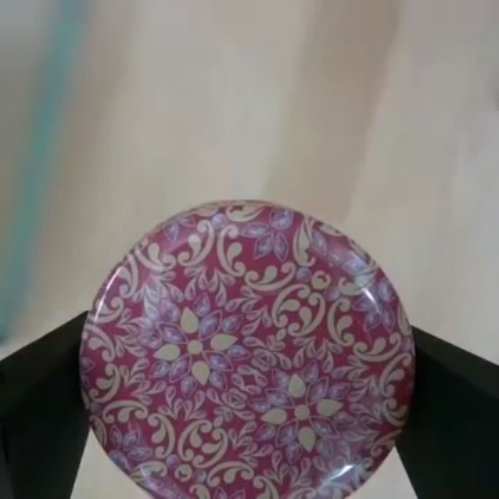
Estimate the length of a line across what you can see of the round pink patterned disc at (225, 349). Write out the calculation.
True size ≈ 6.1 cm
Edges: (81, 349), (413, 349)
Apparent size = 413 - 81 = 332 px
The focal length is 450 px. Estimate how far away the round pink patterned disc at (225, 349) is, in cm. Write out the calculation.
Distance from the camera = focal length × true size / apparent size = 450 × 6.1 / 332 = 8.3 cm
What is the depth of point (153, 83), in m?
0.247
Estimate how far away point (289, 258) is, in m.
0.078
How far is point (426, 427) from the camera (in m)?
0.081
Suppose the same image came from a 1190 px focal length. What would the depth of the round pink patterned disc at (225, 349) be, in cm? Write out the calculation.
Distance from the camera = focal length × true size / apparent size = 1190 × 6.1 / 332 = 21.9 cm
